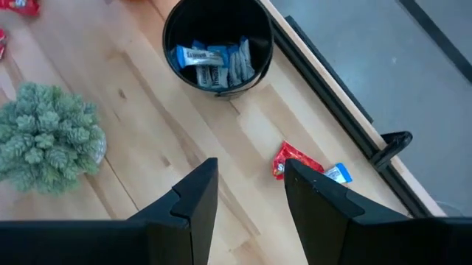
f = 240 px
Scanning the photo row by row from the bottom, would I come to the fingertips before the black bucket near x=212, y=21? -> yes
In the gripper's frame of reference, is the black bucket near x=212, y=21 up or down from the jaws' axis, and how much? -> up by 8.5 cm
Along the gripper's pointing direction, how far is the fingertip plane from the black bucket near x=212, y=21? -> 32.0 cm
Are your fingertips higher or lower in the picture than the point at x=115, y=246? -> higher
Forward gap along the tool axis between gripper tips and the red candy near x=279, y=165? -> 24.3 cm
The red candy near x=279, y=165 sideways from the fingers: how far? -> right by 5.9 cm
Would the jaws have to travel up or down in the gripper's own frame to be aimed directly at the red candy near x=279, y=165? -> down
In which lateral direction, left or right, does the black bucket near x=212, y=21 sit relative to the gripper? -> left
